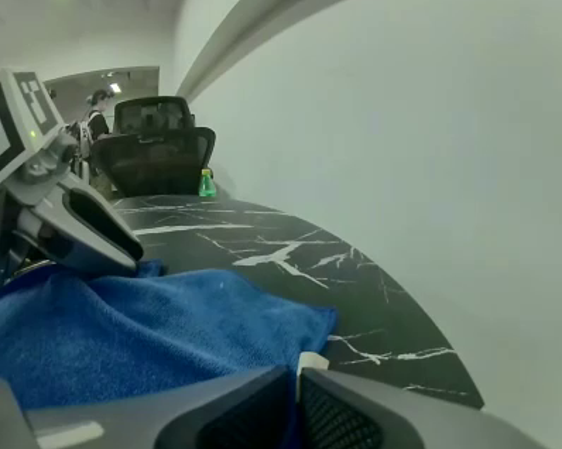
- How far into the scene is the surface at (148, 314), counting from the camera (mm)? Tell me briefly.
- From the viewpoint of this photo, the surface at (148, 314) is 132 mm away.
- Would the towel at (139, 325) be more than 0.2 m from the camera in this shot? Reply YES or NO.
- NO
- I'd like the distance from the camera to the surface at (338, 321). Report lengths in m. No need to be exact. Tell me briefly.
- The estimated depth of the surface at (338, 321) from the camera is 0.14 m.
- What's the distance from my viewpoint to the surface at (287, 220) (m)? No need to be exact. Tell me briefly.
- The surface at (287, 220) has a depth from the camera of 0.33 m.
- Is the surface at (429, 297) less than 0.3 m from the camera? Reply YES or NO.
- NO
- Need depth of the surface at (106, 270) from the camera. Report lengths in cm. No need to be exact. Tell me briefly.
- The surface at (106, 270) appears at a camera distance of 16 cm.
